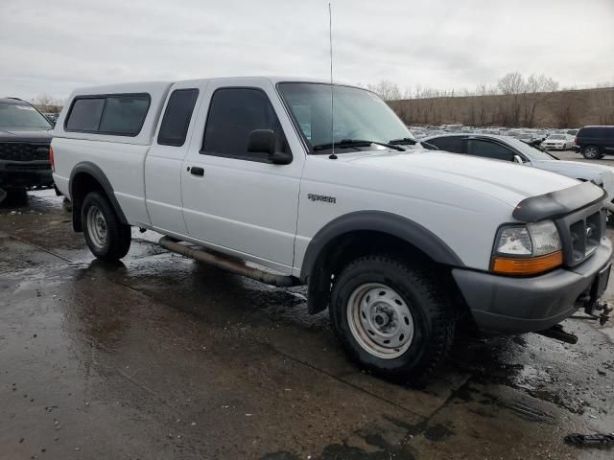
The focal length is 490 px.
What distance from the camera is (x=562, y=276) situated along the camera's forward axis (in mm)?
2795

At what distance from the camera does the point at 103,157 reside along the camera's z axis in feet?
17.6

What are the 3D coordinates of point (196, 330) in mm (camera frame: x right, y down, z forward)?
(-936, 847, 4121)

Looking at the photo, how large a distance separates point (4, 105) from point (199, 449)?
10.9 meters

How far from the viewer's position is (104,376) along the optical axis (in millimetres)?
3354

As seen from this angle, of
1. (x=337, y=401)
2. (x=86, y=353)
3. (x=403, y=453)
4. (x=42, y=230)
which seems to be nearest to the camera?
(x=403, y=453)

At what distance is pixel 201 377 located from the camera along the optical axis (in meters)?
3.35

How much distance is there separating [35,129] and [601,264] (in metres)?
11.0

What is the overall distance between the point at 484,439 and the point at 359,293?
1155 mm

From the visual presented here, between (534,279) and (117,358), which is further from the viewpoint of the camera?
(117,358)

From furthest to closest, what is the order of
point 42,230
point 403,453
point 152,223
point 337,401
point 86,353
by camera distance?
1. point 42,230
2. point 152,223
3. point 86,353
4. point 337,401
5. point 403,453

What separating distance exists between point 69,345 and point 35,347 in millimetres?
252

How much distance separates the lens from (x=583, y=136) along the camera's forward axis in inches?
1102

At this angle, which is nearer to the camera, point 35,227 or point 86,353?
point 86,353

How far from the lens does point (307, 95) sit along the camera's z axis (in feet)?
13.0

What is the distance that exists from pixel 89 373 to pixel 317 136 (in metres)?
2.35

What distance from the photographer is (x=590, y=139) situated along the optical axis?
27688mm

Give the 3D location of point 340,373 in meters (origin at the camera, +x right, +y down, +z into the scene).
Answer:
(0.23, 1.01, 3.43)

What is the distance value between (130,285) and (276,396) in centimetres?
274

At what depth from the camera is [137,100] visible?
16.9 feet

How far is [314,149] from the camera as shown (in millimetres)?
3611

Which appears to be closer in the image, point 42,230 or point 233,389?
point 233,389

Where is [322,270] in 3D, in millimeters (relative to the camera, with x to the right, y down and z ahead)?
(115, 295, 3535)
